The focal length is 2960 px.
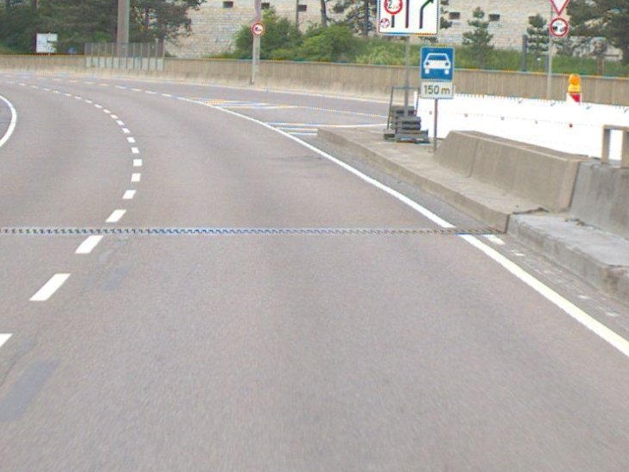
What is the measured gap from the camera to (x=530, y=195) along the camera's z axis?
36089mm

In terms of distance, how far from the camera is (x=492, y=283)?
934 inches

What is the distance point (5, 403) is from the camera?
47.6 feet

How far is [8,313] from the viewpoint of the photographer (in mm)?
20285

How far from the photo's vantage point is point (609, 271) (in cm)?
2406

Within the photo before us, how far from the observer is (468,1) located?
58120mm

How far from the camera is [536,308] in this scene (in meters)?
20.8

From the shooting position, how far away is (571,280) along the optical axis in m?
24.1
